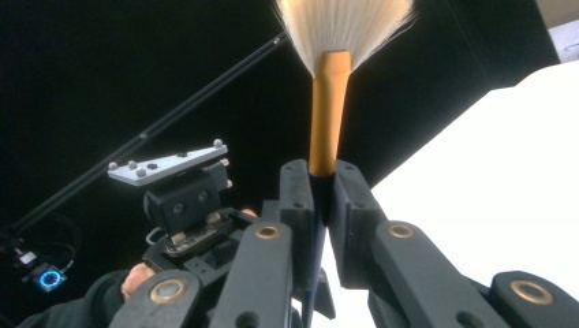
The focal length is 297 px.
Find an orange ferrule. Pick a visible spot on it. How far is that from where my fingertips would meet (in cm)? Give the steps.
Where the fingertips would meet: at (312, 187), depth ~ 11.2 cm
Orange ferrule: at (325, 113), depth ~ 8.5 cm
Forward = object depth - fingertip depth = 8.5 - 11.2 = -2.7 cm
Right of the fingertips ~ 0.2 cm
Down from the fingertips ~ -2.3 cm
Straight-line distance = sqrt(forward**2 + right**2 + down**2) = sqrt((-2.7)**2 + 0.2**2 + (-2.3)**2) = 3.6 cm
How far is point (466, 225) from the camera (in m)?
0.289
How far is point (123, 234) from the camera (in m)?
1.069
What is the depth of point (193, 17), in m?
1.045
